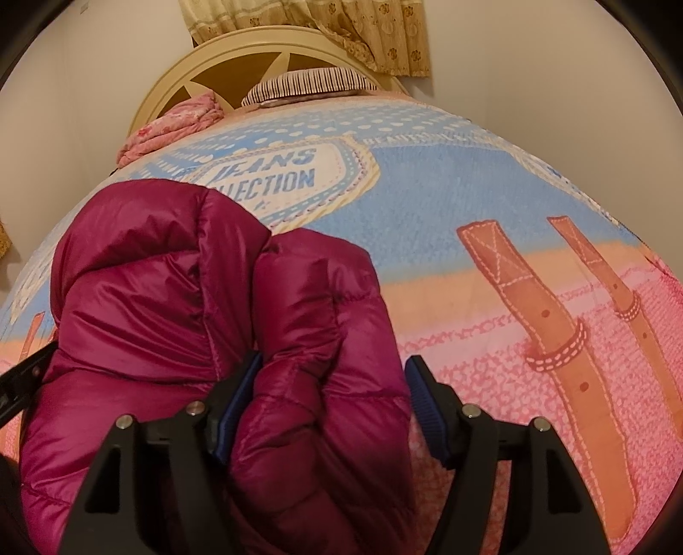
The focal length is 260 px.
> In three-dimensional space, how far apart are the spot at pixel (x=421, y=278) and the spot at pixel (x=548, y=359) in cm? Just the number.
10.0
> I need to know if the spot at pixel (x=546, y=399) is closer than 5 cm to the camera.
no
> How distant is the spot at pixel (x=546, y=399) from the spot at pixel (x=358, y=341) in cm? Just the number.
10.8
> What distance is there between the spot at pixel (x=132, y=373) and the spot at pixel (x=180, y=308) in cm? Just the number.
3.8
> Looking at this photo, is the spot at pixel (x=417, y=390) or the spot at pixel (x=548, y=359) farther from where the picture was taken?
spot at pixel (x=548, y=359)
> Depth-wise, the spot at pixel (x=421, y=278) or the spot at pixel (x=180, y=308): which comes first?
spot at pixel (x=180, y=308)
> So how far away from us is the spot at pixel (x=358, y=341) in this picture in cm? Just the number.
10.0
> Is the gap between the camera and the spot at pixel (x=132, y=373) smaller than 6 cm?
no
